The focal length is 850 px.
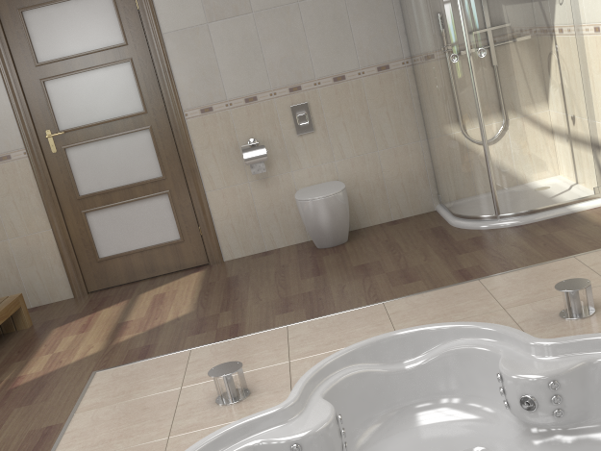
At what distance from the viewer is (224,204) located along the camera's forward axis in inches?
232

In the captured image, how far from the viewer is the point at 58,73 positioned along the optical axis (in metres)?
5.69

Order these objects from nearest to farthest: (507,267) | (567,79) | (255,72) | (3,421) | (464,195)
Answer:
1. (3,421)
2. (507,267)
3. (567,79)
4. (464,195)
5. (255,72)

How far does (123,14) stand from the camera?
563 centimetres

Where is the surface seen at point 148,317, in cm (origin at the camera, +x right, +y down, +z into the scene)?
(-90, 55, 506)

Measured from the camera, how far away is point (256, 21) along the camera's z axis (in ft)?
18.5

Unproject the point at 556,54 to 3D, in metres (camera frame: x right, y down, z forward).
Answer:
(1.47, -0.98, 4.89)

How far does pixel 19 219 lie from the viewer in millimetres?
5869

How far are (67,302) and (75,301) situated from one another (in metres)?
0.07

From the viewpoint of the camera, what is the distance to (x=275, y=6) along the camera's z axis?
563 centimetres

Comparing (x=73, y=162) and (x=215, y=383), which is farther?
(x=73, y=162)

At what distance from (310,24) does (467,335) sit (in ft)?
9.04

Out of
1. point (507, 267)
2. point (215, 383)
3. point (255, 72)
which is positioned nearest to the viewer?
point (215, 383)

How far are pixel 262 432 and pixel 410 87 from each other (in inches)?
124

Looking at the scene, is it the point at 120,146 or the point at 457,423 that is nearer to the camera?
the point at 457,423

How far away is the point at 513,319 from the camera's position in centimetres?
366

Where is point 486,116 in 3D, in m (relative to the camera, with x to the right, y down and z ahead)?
(1.09, -0.64, 5.01)

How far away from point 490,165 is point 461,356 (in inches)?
68.3

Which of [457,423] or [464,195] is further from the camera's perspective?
[464,195]

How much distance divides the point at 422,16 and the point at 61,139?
251 cm

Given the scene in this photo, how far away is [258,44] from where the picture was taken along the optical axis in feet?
18.6

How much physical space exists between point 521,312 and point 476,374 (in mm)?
347

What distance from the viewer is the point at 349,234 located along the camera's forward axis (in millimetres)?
5885
